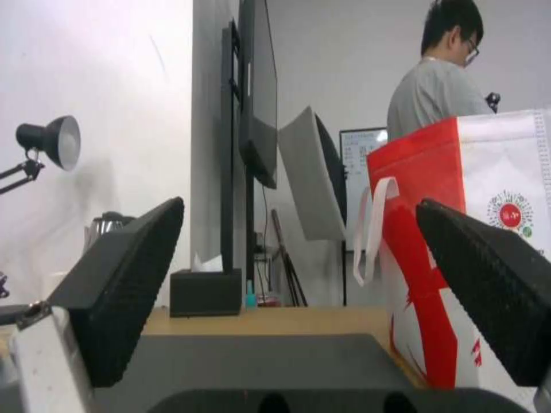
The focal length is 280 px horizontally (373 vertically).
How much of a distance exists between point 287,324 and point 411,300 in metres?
0.416

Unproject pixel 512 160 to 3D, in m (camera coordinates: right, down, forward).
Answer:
(0.281, -0.043, 0.329)

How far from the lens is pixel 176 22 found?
3.193ft

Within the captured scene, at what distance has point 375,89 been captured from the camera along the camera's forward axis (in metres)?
2.979

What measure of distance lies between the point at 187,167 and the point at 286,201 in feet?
8.418

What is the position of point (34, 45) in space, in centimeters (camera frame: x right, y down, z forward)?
(-89.7, -45.3, 101.4)

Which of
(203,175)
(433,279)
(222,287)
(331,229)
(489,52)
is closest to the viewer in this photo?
(433,279)

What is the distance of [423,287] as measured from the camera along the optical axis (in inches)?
14.59

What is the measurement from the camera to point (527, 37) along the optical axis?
2790 mm

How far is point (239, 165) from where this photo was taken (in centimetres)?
145.8

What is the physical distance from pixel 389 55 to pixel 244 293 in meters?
2.612

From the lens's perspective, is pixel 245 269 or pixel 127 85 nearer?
pixel 127 85

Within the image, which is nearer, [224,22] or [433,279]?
[433,279]

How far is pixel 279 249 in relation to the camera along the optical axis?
2.928 m

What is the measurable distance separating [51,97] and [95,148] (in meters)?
0.228

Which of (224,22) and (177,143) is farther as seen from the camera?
(224,22)

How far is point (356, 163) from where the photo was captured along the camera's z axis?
267.8cm

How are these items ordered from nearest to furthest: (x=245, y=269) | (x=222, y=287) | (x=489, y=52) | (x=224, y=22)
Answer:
1. (x=222, y=287)
2. (x=224, y=22)
3. (x=245, y=269)
4. (x=489, y=52)

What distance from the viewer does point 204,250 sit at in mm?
1051

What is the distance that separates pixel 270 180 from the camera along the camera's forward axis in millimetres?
1479

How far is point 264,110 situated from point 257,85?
0.549ft

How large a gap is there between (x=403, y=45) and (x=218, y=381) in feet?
10.664

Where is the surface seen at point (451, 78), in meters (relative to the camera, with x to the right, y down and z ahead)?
(0.636, -0.354, 1.003)
